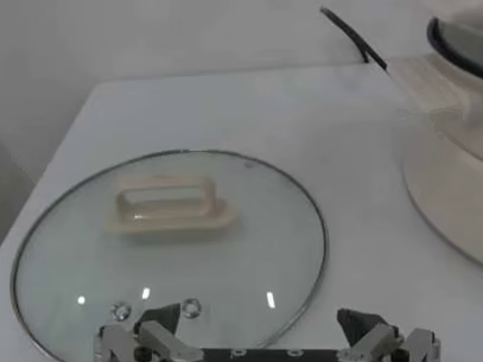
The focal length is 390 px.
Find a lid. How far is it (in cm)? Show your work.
Position in the image: (191, 229)
Opposite edges: (12, 283), (325, 230)
Size in pixels = sqrt((325 - 12)^2 + (283 - 230)^2) = 317 px
Actual size ≈ 26.9 cm
Depth = focal length * actual size / size in pixels = 390 * 26.9 / 317 = 33.1 cm
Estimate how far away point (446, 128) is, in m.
0.29
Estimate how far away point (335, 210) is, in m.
0.37
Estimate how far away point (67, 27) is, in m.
0.57
